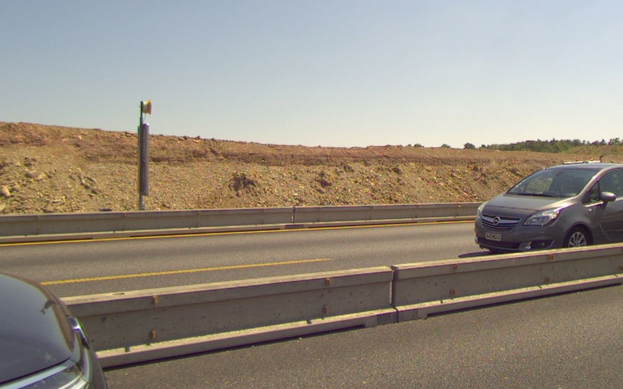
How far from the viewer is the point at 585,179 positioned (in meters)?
9.98

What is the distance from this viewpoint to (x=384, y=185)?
20519 millimetres

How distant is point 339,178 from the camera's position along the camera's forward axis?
66.3 ft

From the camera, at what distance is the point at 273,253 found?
8.82 meters

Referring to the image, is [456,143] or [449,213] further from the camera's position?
[456,143]

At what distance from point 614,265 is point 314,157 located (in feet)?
125

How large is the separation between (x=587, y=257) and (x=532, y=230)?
189 centimetres

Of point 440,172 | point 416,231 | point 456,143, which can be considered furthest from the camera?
point 456,143

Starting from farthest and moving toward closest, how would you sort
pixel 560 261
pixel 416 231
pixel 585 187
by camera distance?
1. pixel 416 231
2. pixel 585 187
3. pixel 560 261

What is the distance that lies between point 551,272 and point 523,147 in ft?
193

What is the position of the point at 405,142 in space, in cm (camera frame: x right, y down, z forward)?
(938, -502, 5197)

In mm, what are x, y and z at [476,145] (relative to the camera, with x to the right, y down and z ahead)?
(17964, -5046, 56347)

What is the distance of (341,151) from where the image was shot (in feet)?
152

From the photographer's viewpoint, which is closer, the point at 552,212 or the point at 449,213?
the point at 552,212

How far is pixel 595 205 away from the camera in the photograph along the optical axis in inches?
330

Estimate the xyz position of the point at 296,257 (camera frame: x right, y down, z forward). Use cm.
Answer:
(-22, 93, 837)

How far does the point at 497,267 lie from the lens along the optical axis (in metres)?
5.89

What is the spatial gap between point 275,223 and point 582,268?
7091 mm

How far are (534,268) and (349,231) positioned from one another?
550cm

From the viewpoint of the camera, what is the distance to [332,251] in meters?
8.77

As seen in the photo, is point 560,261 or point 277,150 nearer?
point 560,261

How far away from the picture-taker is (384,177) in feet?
68.9

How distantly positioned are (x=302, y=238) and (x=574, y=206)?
487 cm
